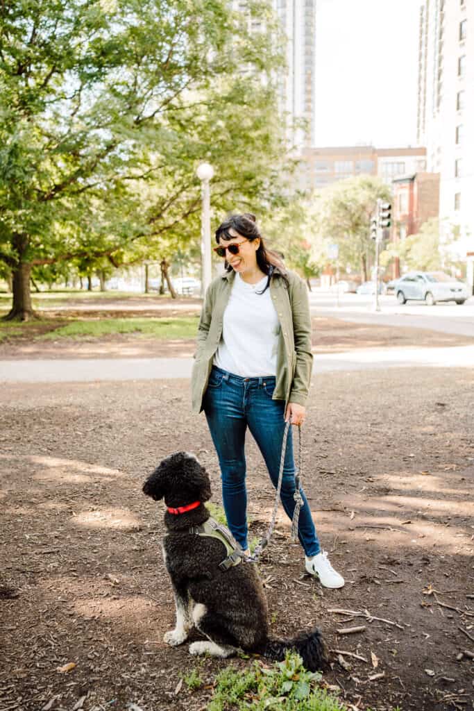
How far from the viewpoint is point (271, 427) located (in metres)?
3.26

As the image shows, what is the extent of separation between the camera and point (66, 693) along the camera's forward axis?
2.52m

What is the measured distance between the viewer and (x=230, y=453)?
335 cm

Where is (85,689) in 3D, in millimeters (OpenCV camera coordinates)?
(-653, 1440, 2557)

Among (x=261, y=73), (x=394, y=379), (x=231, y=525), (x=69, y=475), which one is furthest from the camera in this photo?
(x=261, y=73)

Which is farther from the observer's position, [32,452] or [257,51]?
[257,51]

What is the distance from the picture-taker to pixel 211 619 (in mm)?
2643

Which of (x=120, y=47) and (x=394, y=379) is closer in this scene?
(x=394, y=379)

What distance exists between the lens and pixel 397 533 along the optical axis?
4.14m

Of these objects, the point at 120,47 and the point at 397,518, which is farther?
the point at 120,47

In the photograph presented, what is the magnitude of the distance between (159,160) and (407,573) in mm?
19310

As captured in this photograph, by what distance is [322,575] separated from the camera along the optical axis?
136 inches

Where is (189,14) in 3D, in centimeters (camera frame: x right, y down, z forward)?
(-139, -992, 1722)

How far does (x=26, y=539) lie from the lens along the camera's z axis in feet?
13.2

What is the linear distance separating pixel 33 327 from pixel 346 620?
1757 cm

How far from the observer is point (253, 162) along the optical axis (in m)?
21.4

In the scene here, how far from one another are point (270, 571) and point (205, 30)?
1767cm

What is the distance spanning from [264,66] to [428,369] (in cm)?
1344

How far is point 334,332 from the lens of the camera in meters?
17.5

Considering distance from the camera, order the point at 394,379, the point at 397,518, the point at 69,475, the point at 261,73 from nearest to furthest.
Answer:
the point at 397,518
the point at 69,475
the point at 394,379
the point at 261,73

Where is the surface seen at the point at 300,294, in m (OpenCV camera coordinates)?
(0.35, -0.34, 3.28)

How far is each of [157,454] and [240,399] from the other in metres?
2.86

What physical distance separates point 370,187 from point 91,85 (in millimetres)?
51510
